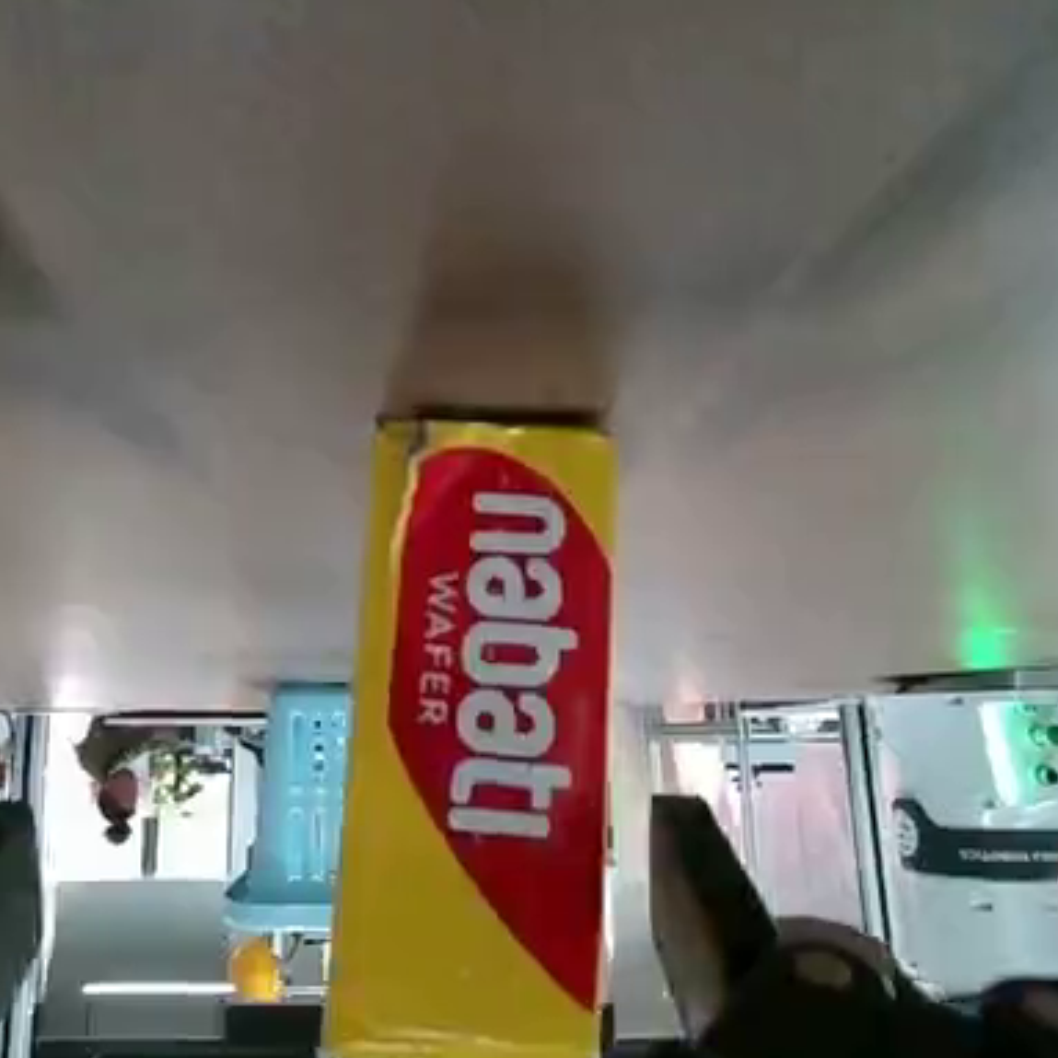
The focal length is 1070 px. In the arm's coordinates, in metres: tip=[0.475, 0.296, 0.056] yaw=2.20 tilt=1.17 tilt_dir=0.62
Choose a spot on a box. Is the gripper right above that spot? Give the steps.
Box: at (468, 959)
Going straight down, the gripper lands at: (361, 428)
Error right in the picture: about 0.015 m
Error up in the picture: about 0.009 m (measured in the arm's xy plane; from this camera angle, the point appears below the landing spot)
Picture right, in the arm's axes = (cos(yaw), sin(yaw)) = (cos(2.20), sin(2.20)) = (-0.589, 0.808)
Picture up, in the arm's axes = (-sin(yaw), cos(yaw)) = (-0.808, -0.589)
Move = error right * picture right + error up * picture up = 0.015 * (-0.589, 0.808) + 0.009 * (-0.808, -0.589) = (-0.016, 0.007) m
New position = tip + move = (0.475, 0.296) + (-0.016, 0.007) = (0.459, 0.303) m
Length of the move = sqrt((-0.016)^2 + 0.007^2) = 0.017 m
Lined up (within 0.02 m)? 0.017 < 0.02, so yes
